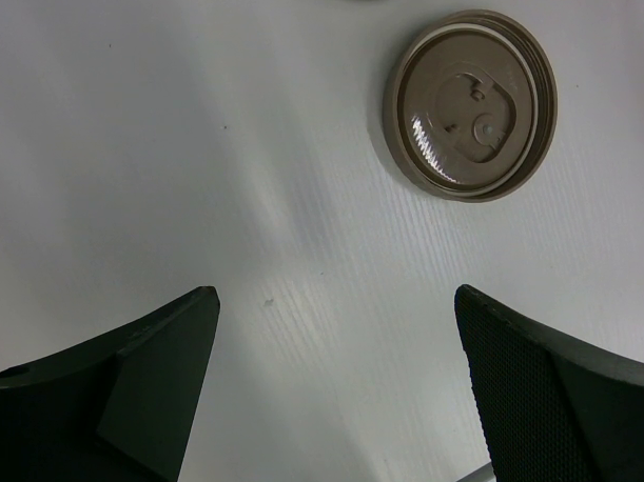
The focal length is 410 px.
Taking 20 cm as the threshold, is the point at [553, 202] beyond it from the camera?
Yes.
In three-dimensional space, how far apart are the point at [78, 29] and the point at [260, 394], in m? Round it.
About 0.23 m.
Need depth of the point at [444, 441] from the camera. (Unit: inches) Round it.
About 12 in.
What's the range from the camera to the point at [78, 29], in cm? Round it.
About 21 cm.
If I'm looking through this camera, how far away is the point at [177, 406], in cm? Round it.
About 11 cm.
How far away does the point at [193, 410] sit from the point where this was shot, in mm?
About 126 mm.
